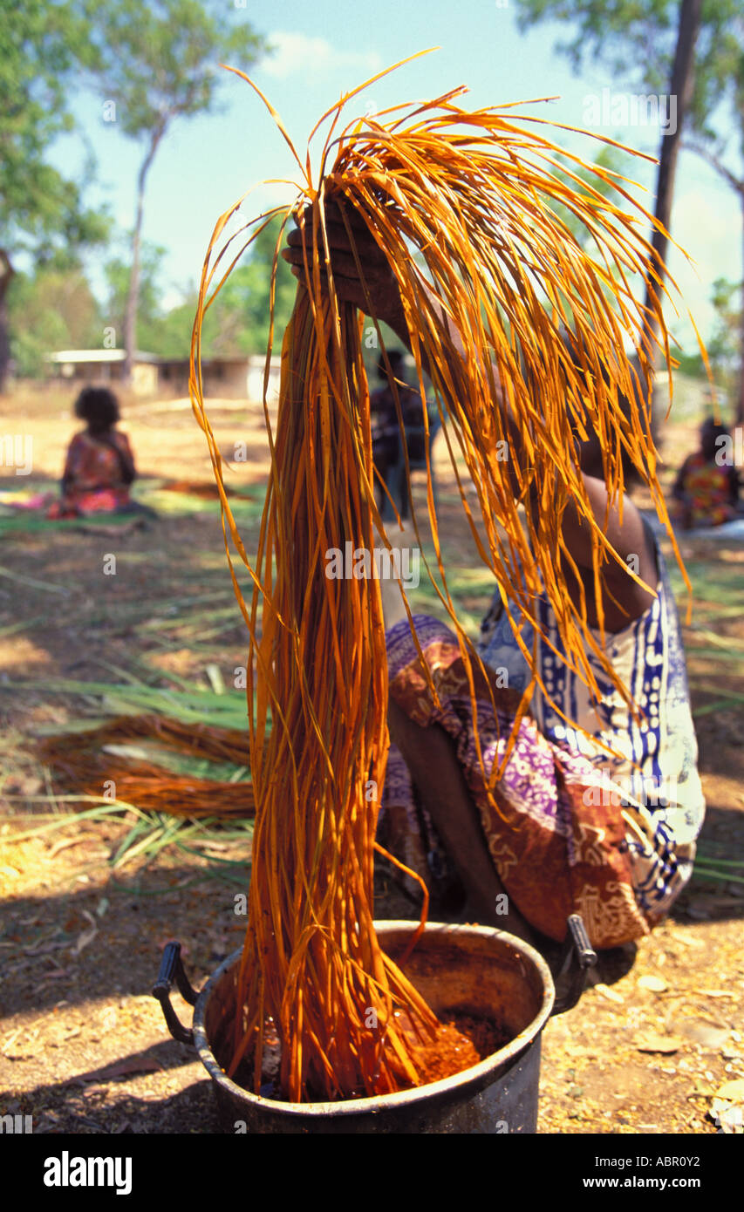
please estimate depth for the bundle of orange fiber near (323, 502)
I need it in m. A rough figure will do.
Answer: About 1.25 m from the camera.
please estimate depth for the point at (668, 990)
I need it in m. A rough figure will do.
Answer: About 1.73 m from the camera.
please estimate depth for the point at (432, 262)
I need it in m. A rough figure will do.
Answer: About 1.22 m from the camera.
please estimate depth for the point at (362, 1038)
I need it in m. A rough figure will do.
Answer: About 1.31 m from the camera.
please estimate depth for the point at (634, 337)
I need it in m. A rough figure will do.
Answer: About 1.29 m from the camera.
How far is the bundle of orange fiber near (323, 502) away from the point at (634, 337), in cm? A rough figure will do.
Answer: Straight line: 34 cm.
